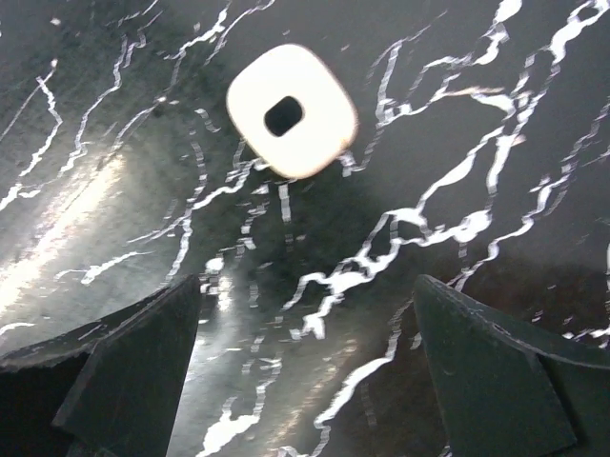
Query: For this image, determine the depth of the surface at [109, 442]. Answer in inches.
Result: 3.2 in
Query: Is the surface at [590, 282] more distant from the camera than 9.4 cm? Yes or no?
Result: Yes
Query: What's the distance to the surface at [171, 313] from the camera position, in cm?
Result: 11.8 cm
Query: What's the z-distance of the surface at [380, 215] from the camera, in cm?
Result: 18.6 cm
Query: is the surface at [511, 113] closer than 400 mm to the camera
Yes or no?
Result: Yes
